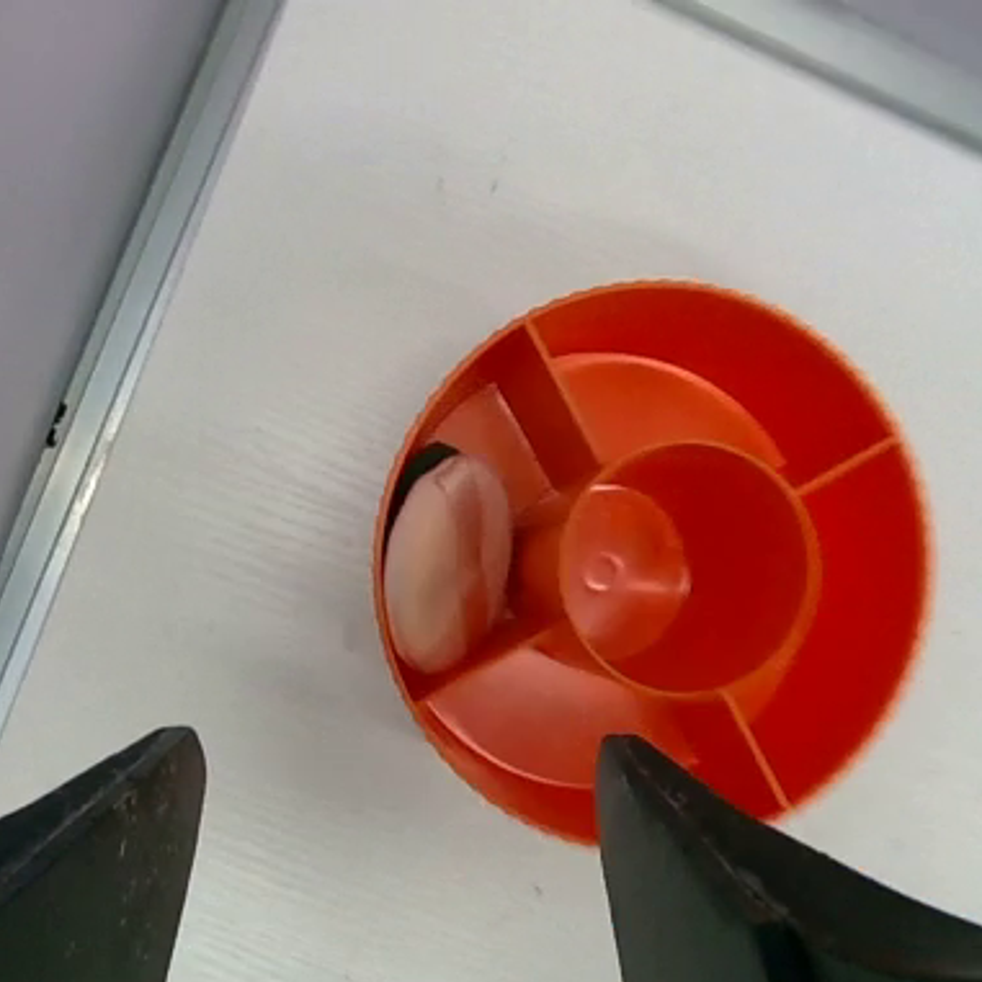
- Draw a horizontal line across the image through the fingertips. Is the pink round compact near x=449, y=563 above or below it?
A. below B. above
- B
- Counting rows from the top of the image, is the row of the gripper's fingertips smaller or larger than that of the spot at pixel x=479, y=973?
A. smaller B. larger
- A
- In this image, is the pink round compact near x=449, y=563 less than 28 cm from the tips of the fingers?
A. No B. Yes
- B
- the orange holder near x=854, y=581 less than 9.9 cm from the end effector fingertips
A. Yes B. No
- B
